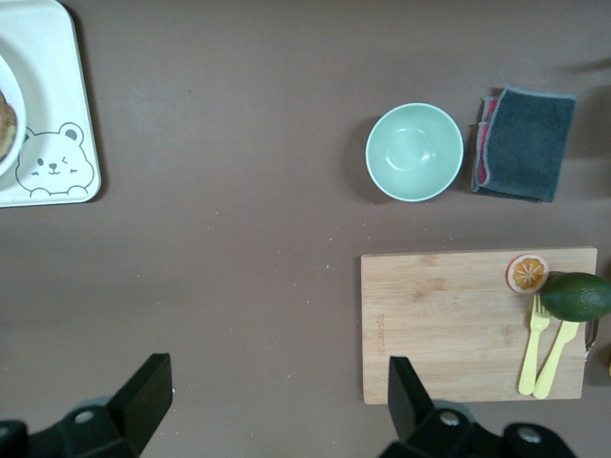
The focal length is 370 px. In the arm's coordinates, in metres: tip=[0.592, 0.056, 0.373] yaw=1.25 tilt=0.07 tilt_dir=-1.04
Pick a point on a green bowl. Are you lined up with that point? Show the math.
Green bowl: pixel (414, 143)
Where the gripper would land: (309, 228)
Error right in the picture ≈ 0.143 m
Error up in the picture ≈ 0.116 m
Picture right, in the arm's axes = (cos(yaw), sin(yaw)) = (cos(1.25), sin(1.25)) = (0.315, 0.949)
Picture up, in the arm's axes = (-sin(yaw), cos(yaw)) = (-0.949, 0.315)
Move = error right * picture right + error up * picture up = 0.143 * (0.315, 0.949) + 0.116 * (-0.949, 0.315) = (-0.065, 0.172) m
New position = tip + move = (0.592, 0.056) + (-0.065, 0.172) = (0.527, 0.228) m
Distance to move = sqrt((-0.065)^2 + 0.172^2) = 0.184 m
Lined up (within 0.02 m)? 0.184 >= 0.02, so no
